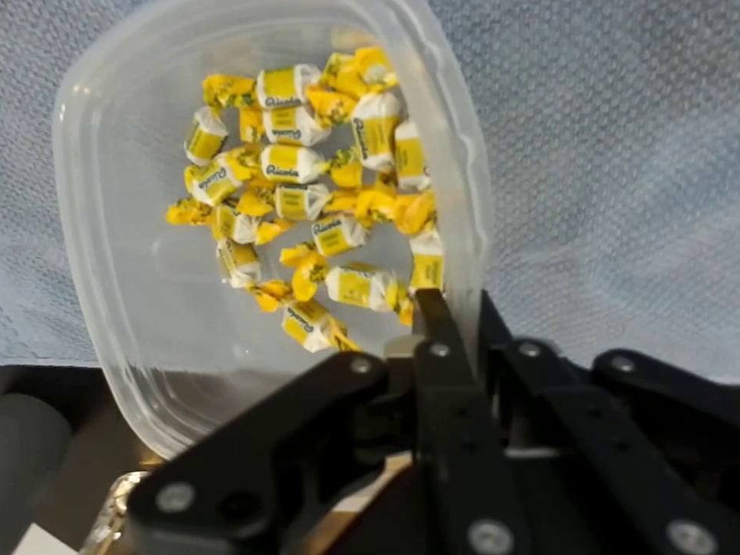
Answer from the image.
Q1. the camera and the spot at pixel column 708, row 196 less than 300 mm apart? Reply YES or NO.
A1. YES

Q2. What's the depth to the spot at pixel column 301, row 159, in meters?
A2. Approximately 0.206 m.

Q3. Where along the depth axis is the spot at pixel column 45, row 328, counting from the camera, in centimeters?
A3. Somewhere near 37.2 cm.

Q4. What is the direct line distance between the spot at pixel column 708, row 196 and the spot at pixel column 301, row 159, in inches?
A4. About 6.6 in, straight-line.

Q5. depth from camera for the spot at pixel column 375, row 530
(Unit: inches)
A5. The spot at pixel column 375, row 530 sits about 3.2 in away.

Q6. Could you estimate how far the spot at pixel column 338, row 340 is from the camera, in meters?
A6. Depth: 0.242 m.

